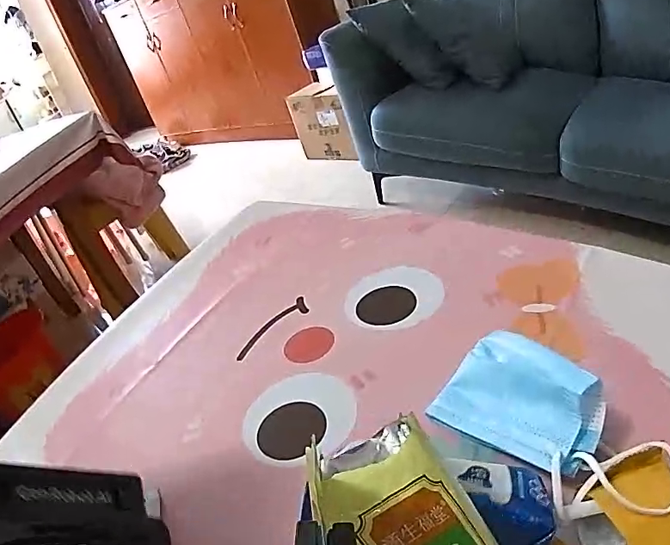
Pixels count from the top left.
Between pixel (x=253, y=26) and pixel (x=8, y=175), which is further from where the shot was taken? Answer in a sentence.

Ranking pixel (x=8, y=175) and pixel (x=253, y=26) by depth, the farther comes out as pixel (x=253, y=26).

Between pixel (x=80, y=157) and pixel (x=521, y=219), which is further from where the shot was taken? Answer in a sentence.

Ranking pixel (x=521, y=219) and pixel (x=80, y=157) by depth, the farther comes out as pixel (x=521, y=219).

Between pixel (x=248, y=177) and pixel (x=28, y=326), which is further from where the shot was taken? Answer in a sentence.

Ranking pixel (x=28, y=326) and pixel (x=248, y=177) by depth, the farther comes out as pixel (x=248, y=177).

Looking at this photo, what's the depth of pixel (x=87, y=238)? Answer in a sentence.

The z-distance from the camera to pixel (x=87, y=238) is 143cm.

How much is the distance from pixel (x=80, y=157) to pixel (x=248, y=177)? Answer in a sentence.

From pixel (x=80, y=157) to pixel (x=248, y=177) it is 142cm.

